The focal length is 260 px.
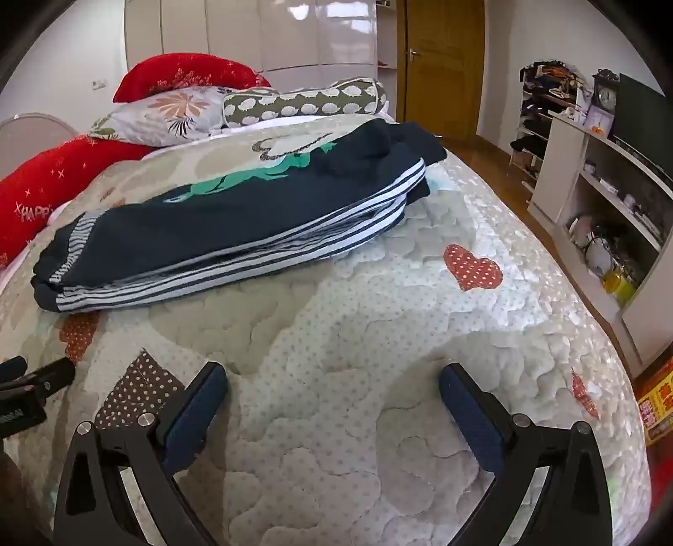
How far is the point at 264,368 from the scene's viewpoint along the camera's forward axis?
0.112m

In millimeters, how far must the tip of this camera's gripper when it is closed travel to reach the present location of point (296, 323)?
27

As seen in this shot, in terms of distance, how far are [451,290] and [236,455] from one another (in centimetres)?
13.8

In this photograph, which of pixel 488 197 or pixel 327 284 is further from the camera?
pixel 488 197

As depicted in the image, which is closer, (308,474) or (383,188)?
(308,474)

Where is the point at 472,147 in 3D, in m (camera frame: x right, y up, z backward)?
(1.476, 1.501, -2.132)

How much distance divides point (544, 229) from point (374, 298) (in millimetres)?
1568

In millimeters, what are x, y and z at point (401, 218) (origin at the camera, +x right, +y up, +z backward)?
(47, 48, -168)

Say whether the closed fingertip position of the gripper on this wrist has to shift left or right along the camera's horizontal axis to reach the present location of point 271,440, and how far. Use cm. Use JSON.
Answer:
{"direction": "left", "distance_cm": 2.6}

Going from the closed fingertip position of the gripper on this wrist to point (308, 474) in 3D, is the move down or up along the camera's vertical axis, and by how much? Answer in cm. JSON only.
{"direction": "down", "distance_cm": 3.3}

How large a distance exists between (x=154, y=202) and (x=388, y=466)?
11.68 inches

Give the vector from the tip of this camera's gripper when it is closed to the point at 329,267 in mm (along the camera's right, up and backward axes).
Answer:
(-3, 50, -26)

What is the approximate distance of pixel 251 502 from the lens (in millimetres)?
69

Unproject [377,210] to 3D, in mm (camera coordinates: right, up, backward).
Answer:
(29, 50, -158)

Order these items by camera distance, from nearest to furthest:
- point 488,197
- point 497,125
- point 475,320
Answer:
point 475,320 < point 488,197 < point 497,125

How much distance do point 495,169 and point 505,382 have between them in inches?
91.87

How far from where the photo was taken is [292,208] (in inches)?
6.81

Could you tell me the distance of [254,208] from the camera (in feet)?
0.604

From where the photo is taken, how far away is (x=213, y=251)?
14.7 centimetres

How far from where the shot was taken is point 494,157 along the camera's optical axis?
6.251 ft

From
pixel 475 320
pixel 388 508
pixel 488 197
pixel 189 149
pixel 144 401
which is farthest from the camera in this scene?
pixel 189 149

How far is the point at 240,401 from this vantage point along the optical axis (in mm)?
101

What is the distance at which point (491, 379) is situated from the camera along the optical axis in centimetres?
10.0

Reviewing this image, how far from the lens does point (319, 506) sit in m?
0.069

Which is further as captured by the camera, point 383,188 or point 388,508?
point 383,188

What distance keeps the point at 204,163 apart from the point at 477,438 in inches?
17.47

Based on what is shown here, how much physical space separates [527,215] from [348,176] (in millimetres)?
1591
